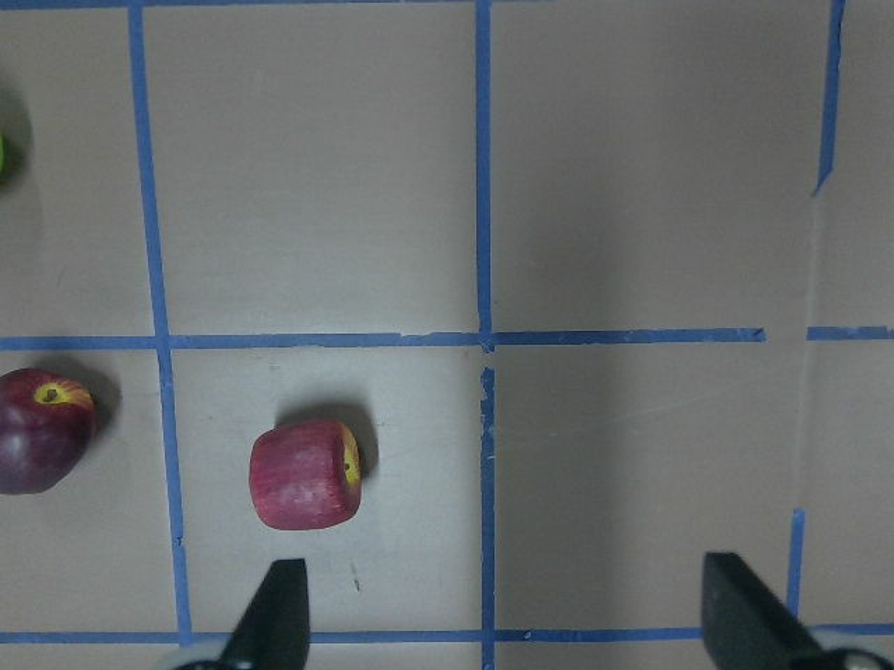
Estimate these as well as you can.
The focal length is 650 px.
Is the gripper's left side, from the camera's view, the side facing the red apple at (305, 464)? Yes.
Tracing a straight line with your finger from the dark maroon apple at (48, 412) toward the red apple at (305, 464), do you move right or left? Right.
